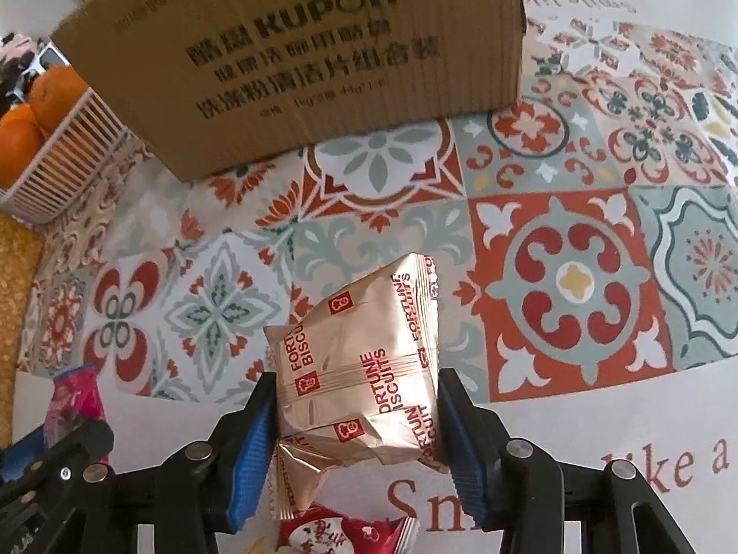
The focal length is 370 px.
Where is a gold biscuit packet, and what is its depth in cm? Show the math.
Pixel: (357, 369)
Endpoints: (277, 389), (436, 381)
Size in pixels = √((436 - 277)² + (389 - 381)²) = 159 px
True size ≈ 4.5 cm
Depth = focal length × true size / size in pixels = 370 × 4.5 / 159 = 10.5 cm
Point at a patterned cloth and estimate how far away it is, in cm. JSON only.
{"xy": [572, 285], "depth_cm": 14.8}
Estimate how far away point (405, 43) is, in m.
0.149
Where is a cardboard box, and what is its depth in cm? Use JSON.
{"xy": [316, 22], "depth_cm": 13.6}
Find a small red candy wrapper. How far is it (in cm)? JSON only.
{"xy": [352, 545], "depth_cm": 11.6}
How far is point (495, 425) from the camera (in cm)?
8.4
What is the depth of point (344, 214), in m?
0.195
